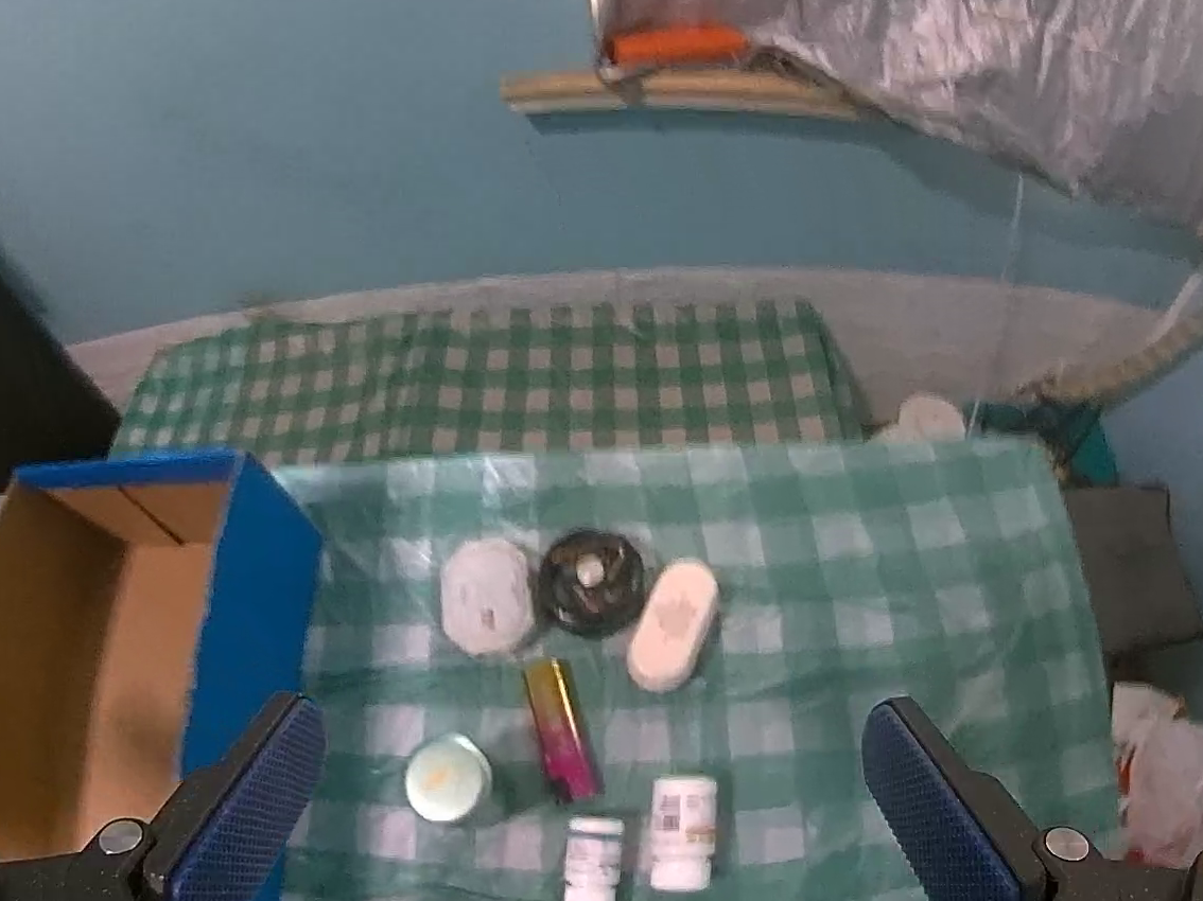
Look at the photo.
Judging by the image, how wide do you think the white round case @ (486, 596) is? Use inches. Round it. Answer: approx. 2 inches
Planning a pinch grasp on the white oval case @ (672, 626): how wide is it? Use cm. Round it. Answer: approx. 4 centimeters
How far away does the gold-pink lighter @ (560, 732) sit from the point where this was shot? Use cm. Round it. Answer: approx. 33 centimeters
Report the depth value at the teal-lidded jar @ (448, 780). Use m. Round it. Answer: approx. 0.27 meters
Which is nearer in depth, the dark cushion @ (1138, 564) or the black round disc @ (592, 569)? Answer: the black round disc
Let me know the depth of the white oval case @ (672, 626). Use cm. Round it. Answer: approx. 34 centimeters
